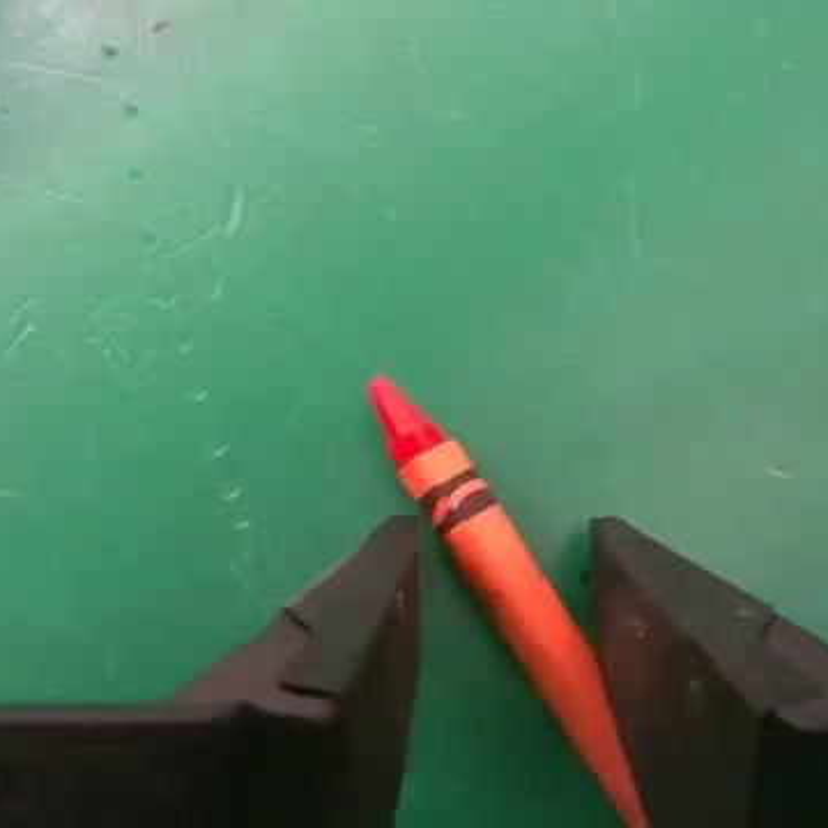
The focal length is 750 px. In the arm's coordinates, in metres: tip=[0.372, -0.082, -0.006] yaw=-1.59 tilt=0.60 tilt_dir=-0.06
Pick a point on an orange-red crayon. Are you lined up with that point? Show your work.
Orange-red crayon: pixel (488, 553)
Spot straight below the gripper: (507, 550)
Offset right in the image ≈ -0.003 m
Offset up in the image ≈ -0.001 m
Image right, in the arm's axes = (cos(yaw), sin(yaw)) = (cos(-1.59), sin(-1.59)) = (-0.019, -1.000)
Image up, in the arm's axes = (-sin(yaw), cos(yaw)) = (1.000, -0.019)
Move = offset right × image right + offset up × image up = -0.003 × (-0.019, -1.000) + (-0.001) × (1.000, -0.019) = (-0.001, 0.003) m
New position = tip + move = (0.372, -0.082) + (-0.001, 0.003) = (0.371, -0.079) m
Distance to move = √((-0.001)² + 0.003²) = 0.003 m
Lined up (within 0.02 m)? 0.003 < 0.02, so yes
